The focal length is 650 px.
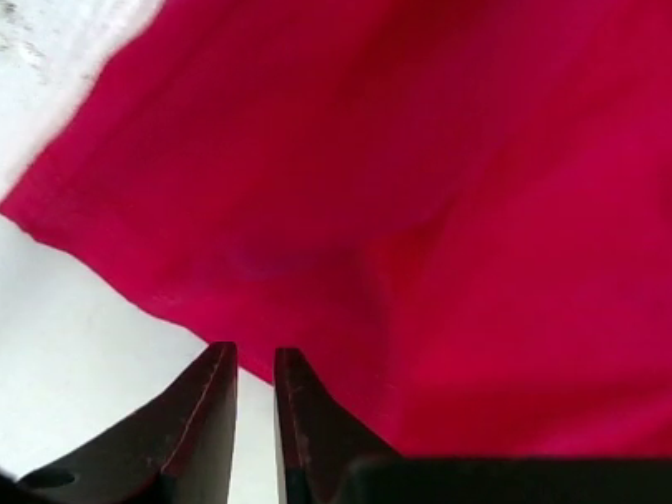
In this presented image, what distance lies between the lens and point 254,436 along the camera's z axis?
19.5 cm

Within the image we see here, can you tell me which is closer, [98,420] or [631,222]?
[631,222]

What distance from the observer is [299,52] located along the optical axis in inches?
5.31

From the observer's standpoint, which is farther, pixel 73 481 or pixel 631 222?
pixel 631 222

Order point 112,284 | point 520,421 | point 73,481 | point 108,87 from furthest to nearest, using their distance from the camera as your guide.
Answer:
1. point 520,421
2. point 112,284
3. point 108,87
4. point 73,481

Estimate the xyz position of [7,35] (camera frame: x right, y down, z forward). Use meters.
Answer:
(-0.070, -0.046, 0.135)

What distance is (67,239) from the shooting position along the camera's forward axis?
0.523 feet

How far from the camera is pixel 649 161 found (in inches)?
5.81

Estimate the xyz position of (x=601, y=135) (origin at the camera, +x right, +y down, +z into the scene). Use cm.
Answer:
(5.6, -2.5, 14.4)

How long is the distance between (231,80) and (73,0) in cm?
3.6

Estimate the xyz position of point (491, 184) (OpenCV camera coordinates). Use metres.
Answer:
(0.035, -0.015, 0.150)

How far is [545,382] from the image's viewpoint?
180 millimetres

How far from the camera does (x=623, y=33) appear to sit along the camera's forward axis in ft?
0.435

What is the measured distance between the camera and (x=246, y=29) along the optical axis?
0.132 metres

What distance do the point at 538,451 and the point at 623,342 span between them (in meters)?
0.042

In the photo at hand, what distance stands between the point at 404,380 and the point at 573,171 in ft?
0.227

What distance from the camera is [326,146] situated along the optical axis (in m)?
0.147

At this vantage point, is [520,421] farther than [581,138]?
Yes

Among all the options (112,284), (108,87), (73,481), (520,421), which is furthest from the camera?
(520,421)

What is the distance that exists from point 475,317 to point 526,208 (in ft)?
0.103

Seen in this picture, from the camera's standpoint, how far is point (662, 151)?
14.7 cm

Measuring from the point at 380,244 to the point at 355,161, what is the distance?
2.3 cm
